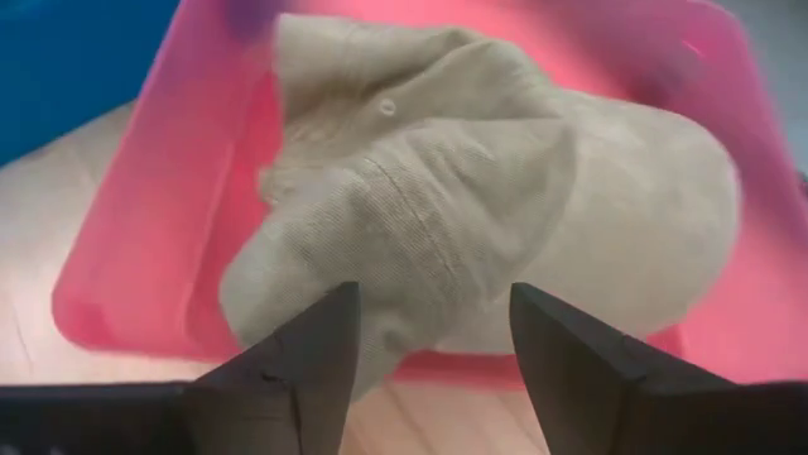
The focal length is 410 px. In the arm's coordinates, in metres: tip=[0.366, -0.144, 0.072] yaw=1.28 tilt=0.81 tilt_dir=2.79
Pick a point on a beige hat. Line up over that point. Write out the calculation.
Beige hat: pixel (480, 190)
Going straight down, the gripper lands at: (433, 310)
Offset right in the image ≈ 0.012 m
Offset up in the image ≈ 0.032 m
Image right, in the arm's axes = (cos(yaw), sin(yaw)) = (cos(1.28), sin(1.28)) = (0.287, 0.958)
Image up, in the arm's axes = (-sin(yaw), cos(yaw)) = (-0.958, 0.287)
Move = offset right * image right + offset up * image up = 0.012 * (0.287, 0.958) + 0.032 * (-0.958, 0.287) = (-0.027, 0.021) m
Target = tip + move = (0.366, -0.144) + (-0.027, 0.021) = (0.339, -0.123) m
Distance to move = sqrt((-0.027)^2 + 0.021^2) = 0.034 m
Lined up already (within 0.02 m)? 0.034 >= 0.02, so no
